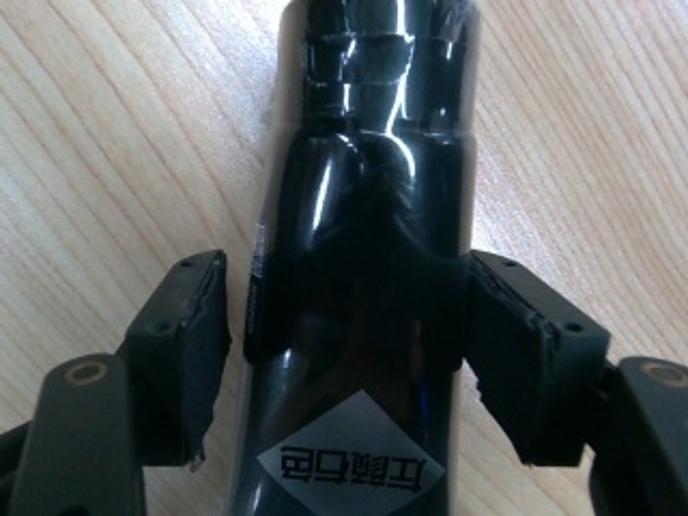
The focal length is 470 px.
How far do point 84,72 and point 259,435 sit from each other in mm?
89

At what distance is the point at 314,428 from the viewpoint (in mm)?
79

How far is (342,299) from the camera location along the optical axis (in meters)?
0.07

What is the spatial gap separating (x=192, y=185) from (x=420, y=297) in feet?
0.20

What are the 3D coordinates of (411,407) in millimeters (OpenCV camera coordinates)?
(11, 25, 79)

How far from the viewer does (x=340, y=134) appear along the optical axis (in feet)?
0.22

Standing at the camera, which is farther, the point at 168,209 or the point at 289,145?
the point at 168,209

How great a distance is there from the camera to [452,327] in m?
0.08

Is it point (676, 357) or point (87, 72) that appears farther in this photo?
point (676, 357)

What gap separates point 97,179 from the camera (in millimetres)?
104

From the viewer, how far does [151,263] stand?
0.11m

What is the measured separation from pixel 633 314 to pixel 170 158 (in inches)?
4.87

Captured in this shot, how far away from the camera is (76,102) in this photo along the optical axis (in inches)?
4.01

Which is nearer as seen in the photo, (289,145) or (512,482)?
(289,145)

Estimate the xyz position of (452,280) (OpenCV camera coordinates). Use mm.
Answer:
(17, 4, 76)

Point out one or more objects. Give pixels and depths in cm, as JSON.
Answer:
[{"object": "glossy black bottle", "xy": [364, 248], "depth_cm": 7.1}]

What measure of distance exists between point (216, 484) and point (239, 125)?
8.9cm

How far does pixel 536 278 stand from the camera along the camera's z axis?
8.5 cm
